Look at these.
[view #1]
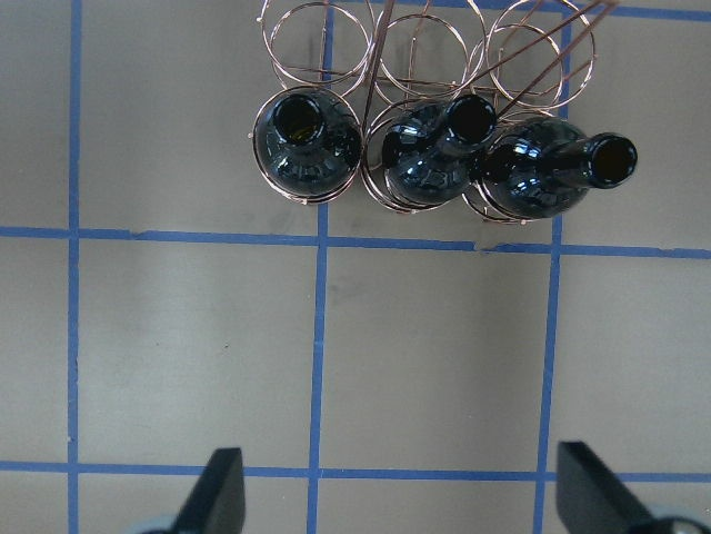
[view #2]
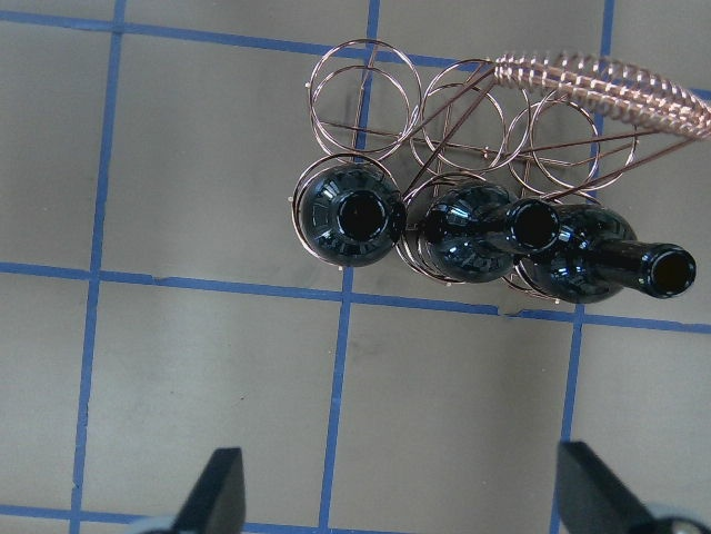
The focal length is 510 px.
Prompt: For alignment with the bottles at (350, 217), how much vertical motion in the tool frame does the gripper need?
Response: Up 7.4 centimetres.

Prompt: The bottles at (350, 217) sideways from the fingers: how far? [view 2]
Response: Left 1.6 centimetres.

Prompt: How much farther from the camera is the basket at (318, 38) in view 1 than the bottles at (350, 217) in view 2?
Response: 24.7 centimetres.

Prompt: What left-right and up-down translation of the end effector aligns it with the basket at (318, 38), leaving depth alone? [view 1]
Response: Left 5.2 centimetres and up 24.8 centimetres.

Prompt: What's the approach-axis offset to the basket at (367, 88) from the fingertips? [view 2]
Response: 36.3 centimetres.

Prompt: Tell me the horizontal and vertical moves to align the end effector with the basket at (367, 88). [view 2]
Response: Left 0.4 centimetres and up 20.1 centimetres.

